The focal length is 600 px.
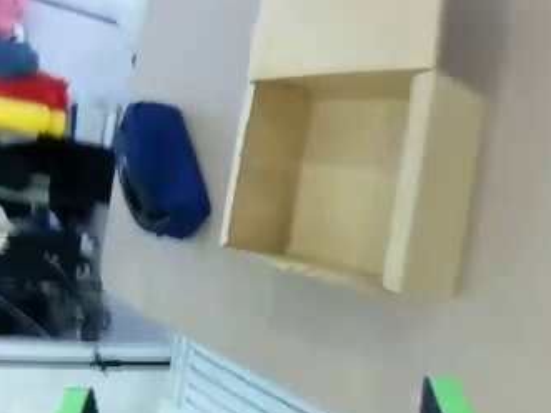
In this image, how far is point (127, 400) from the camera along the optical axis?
1.231 m

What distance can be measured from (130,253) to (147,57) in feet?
1.108

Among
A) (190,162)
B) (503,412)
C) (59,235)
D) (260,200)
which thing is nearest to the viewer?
(503,412)

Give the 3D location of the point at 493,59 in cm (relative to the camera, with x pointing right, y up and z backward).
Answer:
(19.8, 13.3, -51.2)

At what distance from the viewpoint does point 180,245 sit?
85.9cm

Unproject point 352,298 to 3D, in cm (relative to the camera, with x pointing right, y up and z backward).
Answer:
(7.9, -9.4, -61.1)

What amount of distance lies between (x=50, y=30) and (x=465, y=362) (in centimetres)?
419.9

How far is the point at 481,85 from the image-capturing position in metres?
0.519

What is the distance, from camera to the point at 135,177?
0.799 meters

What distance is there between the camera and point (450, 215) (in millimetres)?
497

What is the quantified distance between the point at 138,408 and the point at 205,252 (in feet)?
1.911

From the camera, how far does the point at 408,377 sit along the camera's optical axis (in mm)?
543

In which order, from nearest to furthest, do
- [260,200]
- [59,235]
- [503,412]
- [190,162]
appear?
[503,412], [260,200], [190,162], [59,235]

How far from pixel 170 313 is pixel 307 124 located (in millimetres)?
357

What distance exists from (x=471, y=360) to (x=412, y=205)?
6.04 inches

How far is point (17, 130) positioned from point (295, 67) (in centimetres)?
151.3

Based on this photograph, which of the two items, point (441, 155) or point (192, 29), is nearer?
point (441, 155)

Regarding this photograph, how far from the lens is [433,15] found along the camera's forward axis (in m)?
0.464

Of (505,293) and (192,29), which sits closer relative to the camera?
(505,293)

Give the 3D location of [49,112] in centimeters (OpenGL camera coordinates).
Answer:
(-73.7, 31.1, -186.0)

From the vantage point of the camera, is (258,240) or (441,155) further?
(258,240)

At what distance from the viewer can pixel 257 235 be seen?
664 mm

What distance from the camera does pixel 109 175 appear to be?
2.186 metres
